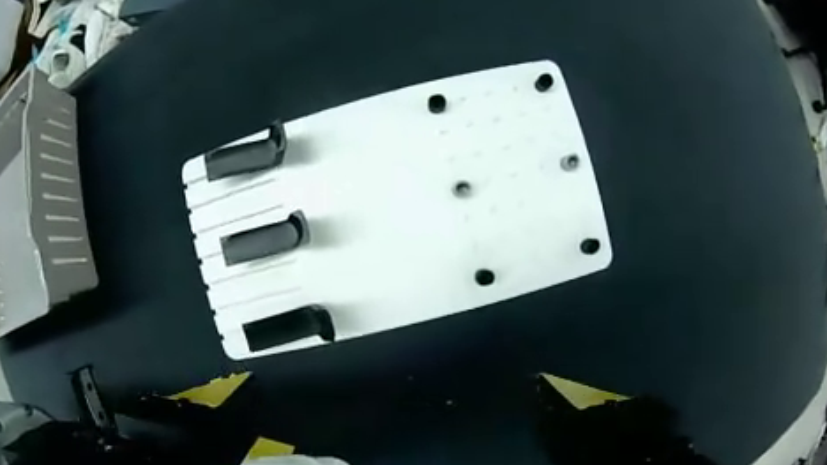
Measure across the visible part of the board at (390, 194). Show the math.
Actual span ≈ 16.1 cm
Edges: (365, 97), (423, 321)
Apparent span = √((423 - 365)² + (321 - 97)²) = 231 px
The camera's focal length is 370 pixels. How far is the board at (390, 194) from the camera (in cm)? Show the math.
Distance from the camera = focal length × actual span / apparent span = 370 × 16.1 / 231 = 25.8 cm
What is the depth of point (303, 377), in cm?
26.6
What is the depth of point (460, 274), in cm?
24.9
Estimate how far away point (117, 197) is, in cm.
27.2
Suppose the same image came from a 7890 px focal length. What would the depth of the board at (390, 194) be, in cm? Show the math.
Distance from the camera = focal length × actual span / apparent span = 7890 × 16.1 / 231 = 549.9 cm
